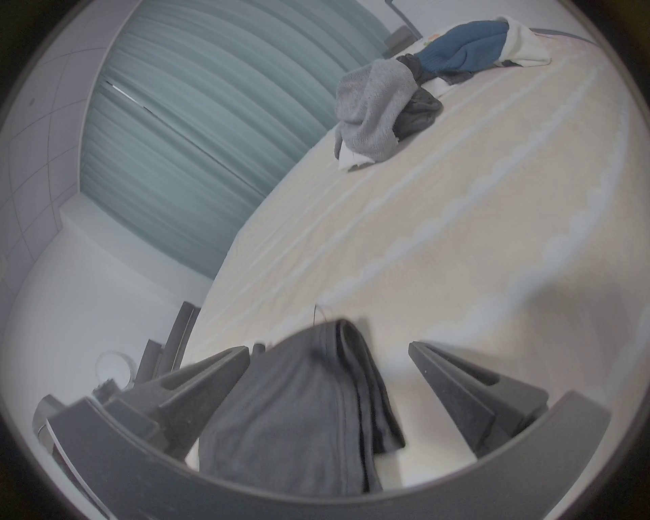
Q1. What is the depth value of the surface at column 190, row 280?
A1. Roughly 6.7 feet

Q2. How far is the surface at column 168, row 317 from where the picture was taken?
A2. Roughly 5.8 feet

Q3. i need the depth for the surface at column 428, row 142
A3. Roughly 0.6 feet

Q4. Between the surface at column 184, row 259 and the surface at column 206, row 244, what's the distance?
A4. Roughly 1.7 feet

